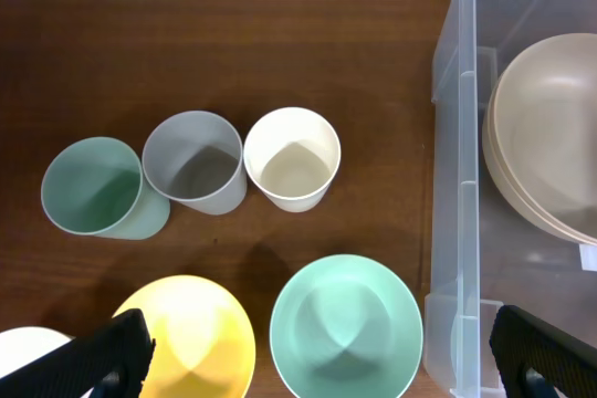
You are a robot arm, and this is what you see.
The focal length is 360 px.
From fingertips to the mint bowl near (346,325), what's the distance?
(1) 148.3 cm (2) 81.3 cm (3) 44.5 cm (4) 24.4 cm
4

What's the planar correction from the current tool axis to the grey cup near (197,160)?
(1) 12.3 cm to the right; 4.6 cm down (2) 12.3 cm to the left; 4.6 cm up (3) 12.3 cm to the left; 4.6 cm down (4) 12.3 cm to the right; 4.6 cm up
3

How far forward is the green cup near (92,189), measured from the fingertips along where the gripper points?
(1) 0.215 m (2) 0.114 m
1

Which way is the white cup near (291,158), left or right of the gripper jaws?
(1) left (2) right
1

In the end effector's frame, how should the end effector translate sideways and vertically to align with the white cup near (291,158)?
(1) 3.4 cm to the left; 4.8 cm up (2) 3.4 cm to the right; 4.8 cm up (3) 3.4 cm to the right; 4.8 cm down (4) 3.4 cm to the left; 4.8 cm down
4

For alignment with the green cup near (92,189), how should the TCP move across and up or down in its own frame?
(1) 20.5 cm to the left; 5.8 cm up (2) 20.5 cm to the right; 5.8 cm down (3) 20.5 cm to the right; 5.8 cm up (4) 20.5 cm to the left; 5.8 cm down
4

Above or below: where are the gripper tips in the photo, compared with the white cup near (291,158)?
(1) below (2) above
1

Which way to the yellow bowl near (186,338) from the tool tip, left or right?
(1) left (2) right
1

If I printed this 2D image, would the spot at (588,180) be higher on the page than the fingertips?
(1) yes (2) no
1

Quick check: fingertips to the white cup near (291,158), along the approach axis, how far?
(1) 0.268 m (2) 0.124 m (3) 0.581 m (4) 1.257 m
1

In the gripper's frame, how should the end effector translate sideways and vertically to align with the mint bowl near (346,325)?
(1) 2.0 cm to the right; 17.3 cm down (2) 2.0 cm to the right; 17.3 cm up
1

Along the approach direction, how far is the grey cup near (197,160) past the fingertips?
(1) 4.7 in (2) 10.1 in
2

